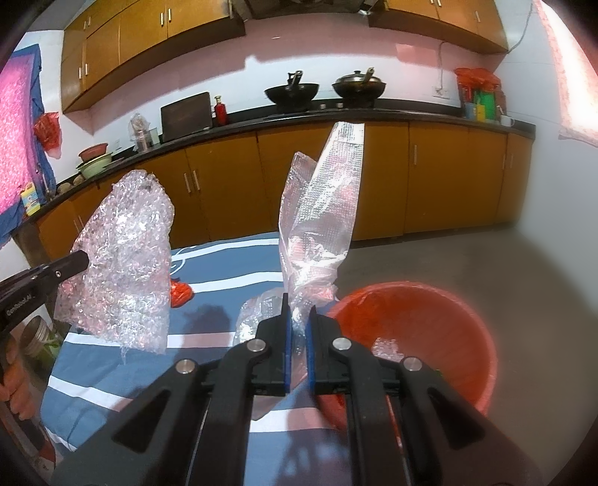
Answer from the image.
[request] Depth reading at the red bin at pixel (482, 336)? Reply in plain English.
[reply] 24.2 centimetres or so.
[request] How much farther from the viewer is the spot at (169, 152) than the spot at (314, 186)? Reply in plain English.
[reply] I'd say 86.9 centimetres.
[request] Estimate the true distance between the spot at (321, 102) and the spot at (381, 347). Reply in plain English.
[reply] Around 149.2 centimetres, point to point.
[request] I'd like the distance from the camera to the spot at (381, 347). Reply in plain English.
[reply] I'd estimate 38.7 centimetres.
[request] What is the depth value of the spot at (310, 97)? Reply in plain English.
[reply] I'd say 109.0 centimetres.
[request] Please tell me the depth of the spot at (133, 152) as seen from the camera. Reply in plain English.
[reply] Depth: 145.9 centimetres.
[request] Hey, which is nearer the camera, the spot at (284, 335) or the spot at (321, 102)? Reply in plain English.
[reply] The closer one is the spot at (284, 335).
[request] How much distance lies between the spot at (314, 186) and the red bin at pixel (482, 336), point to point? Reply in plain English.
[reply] My estimate is 34.0 centimetres.
